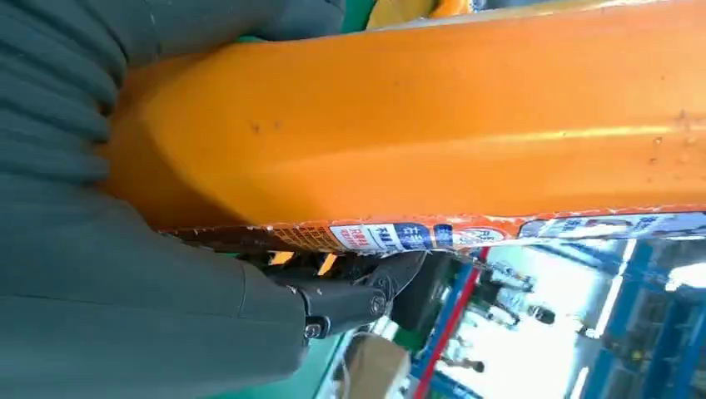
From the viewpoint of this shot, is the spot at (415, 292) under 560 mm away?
no
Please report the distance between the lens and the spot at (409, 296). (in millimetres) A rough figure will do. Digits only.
1103
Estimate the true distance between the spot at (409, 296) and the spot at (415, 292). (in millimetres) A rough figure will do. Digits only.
22
